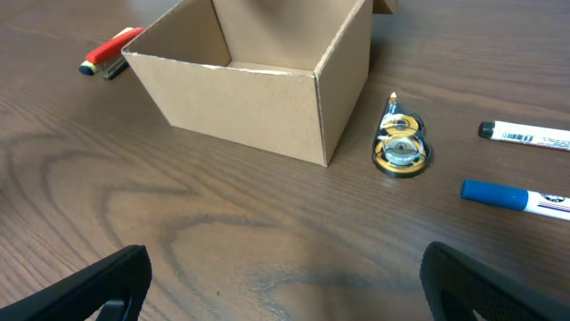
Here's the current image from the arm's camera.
I want to know how far the container at (268, 85) is from the camera. (in cm) Leave out the unit.
Answer: 20.5
Which is the far one, the spot at (545, 193) or the spot at (209, 119)?
Answer: spot at (209, 119)
Say the depth of the spot at (530, 57). (in cm) Leave out the unit.
Answer: 30.0
Distance of the spot at (159, 138) from the lens? (in cm) Leave out the unit.
Answer: 32.7
How much distance separates the camera from the spot at (365, 179)? (in cm) Leave out the unit.
Answer: 24.6
